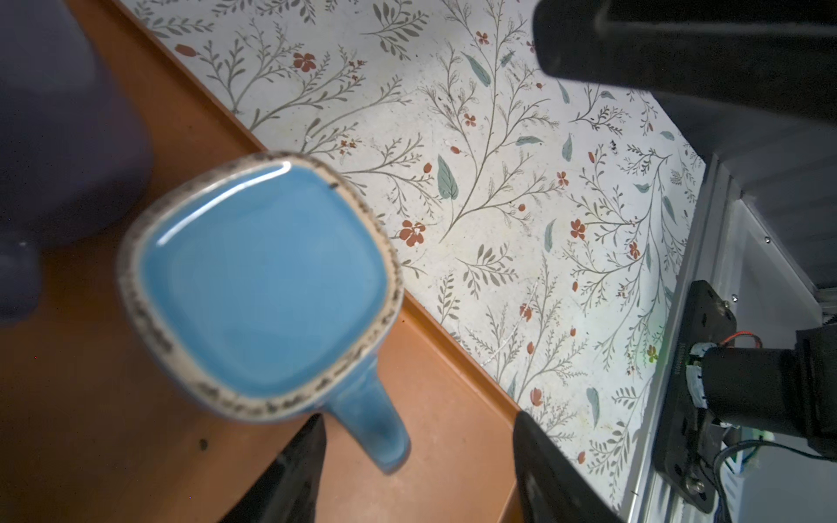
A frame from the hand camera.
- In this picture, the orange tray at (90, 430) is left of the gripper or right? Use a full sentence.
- In the photo, the orange tray at (90, 430) is found to the left of the gripper.
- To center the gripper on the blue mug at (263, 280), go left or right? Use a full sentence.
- For alignment with the blue mug at (263, 280), the direction of travel is left.
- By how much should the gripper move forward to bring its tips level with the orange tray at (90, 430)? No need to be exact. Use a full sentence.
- The along-axis distance from the fingertips to the orange tray at (90, 430) works out to 2 centimetres.
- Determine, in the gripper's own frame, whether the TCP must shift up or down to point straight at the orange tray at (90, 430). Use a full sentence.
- In the end effector's frame, the vertical direction toward the orange tray at (90, 430) is down.
